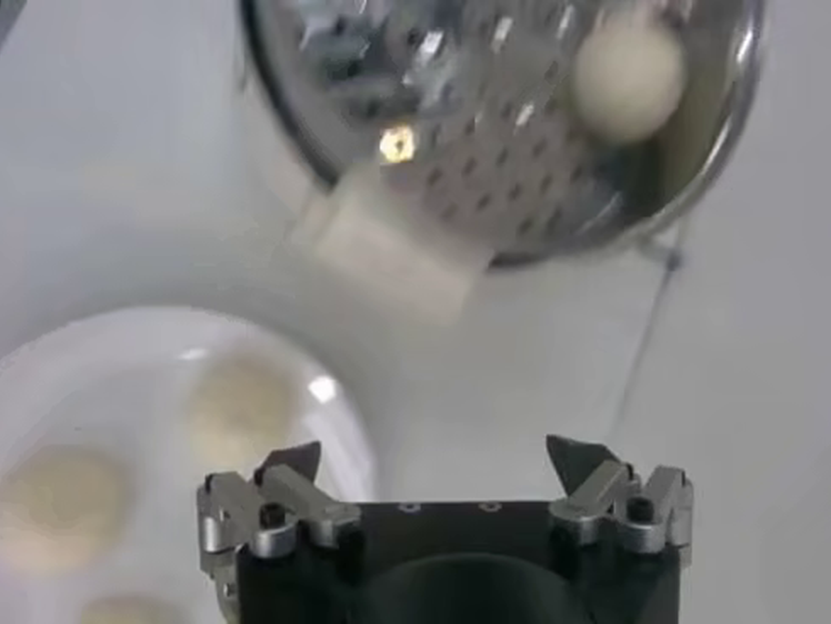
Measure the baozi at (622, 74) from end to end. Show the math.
Actual span ≈ 7.2 cm
Opposite edges: (587, 38), (667, 119)
Apparent span = √((667 − 587)² + (119 − 38)²) = 114 px
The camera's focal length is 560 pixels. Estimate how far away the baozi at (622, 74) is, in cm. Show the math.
Depth = focal length × actual span ÷ apparent span = 560 × 7.2 ÷ 114 = 35.4 cm
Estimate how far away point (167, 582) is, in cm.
40.9
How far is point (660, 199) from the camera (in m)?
0.329
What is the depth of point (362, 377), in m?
0.466
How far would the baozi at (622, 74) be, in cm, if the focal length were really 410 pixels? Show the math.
Depth = focal length × actual span ÷ apparent span = 410 × 7.2 ÷ 114 = 25.9 cm
